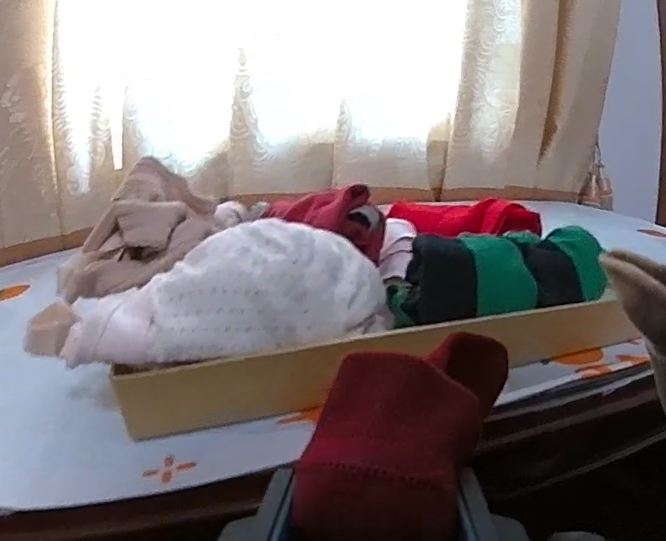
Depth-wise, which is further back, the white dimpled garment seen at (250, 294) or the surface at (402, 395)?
white dimpled garment seen at (250, 294)
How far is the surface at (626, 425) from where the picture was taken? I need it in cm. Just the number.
18.3
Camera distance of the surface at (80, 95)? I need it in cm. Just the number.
52.7
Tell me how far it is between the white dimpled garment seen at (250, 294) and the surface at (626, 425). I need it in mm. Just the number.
183
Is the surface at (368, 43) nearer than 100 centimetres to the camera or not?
Yes
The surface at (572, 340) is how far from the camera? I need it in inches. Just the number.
8.2
